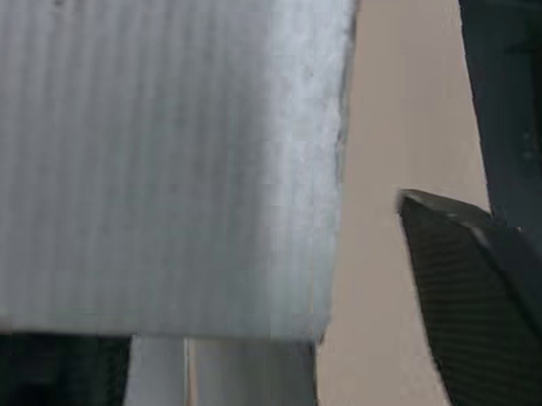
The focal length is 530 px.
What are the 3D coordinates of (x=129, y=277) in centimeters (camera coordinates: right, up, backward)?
(-1.4, -0.8, -5.3)

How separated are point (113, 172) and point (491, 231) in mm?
53

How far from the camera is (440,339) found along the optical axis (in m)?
0.087

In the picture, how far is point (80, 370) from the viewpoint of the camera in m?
0.064

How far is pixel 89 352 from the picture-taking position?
6.6cm

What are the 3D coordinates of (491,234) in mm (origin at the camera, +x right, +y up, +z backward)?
(30, -4, -75)

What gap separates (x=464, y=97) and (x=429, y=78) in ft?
0.046

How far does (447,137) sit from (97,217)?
0.139 m

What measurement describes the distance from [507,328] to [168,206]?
4.4 centimetres

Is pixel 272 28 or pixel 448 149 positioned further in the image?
pixel 448 149

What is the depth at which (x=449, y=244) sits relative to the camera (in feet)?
0.267

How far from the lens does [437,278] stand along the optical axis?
87 millimetres

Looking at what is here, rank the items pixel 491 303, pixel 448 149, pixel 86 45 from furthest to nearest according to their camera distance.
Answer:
pixel 448 149 > pixel 491 303 > pixel 86 45

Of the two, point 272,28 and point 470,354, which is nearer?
point 272,28

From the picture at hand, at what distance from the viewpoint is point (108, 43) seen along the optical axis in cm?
4.9

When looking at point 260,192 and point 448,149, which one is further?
point 448,149

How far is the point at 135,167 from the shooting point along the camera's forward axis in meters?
0.052

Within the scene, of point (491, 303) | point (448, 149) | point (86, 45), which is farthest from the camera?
point (448, 149)

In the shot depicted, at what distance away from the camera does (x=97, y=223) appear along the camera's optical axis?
0.170ft

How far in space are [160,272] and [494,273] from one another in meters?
0.042

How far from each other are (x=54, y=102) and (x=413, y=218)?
6.8 cm

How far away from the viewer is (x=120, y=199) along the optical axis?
0.170ft

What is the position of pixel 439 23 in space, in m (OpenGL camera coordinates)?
(0.056, 0.060, -0.176)
